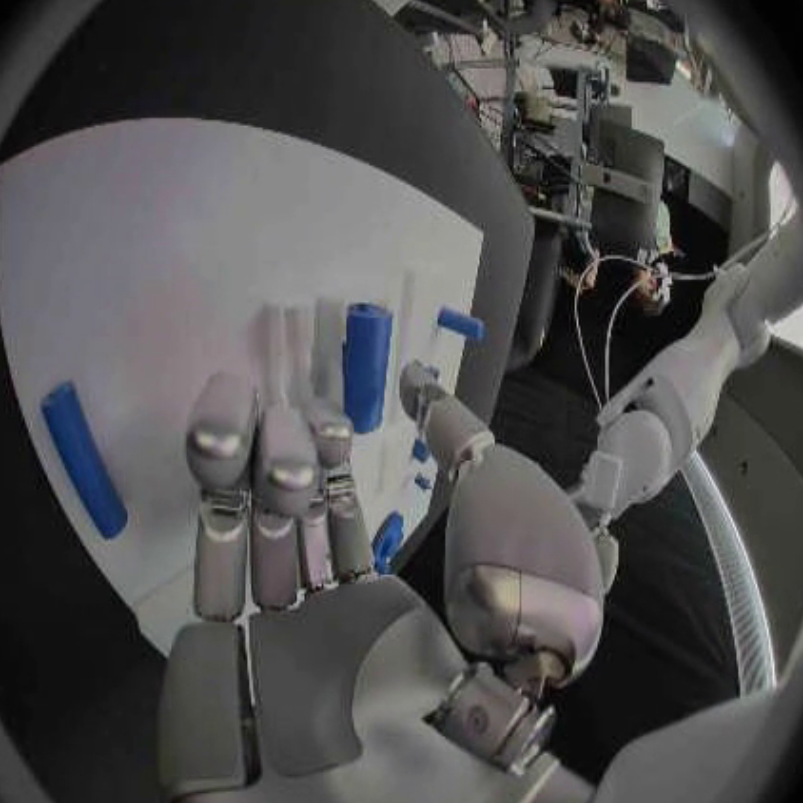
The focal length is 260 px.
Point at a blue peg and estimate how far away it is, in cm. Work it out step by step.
Pixel: (366, 366)
Endpoints: (343, 366), (386, 370)
Apparent size = √((386 − 343)² + (370 − 366)²) = 43 px
Real size ≈ 2.4 cm
Distance from the camera = focal length × real size / apparent size = 260 × 2.4 / 43 = 14.5 cm
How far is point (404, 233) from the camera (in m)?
0.155
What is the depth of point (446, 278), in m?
0.217
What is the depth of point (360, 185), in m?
0.116
